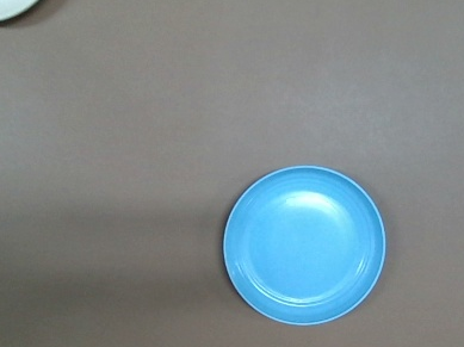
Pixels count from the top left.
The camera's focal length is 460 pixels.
Prompt: Depth of the blue plate from the viewer? Reply in plain English.
Response: Somewhere near 0.578 m.

Prompt: check: width of the blue plate < 0.4 m?
Response: yes

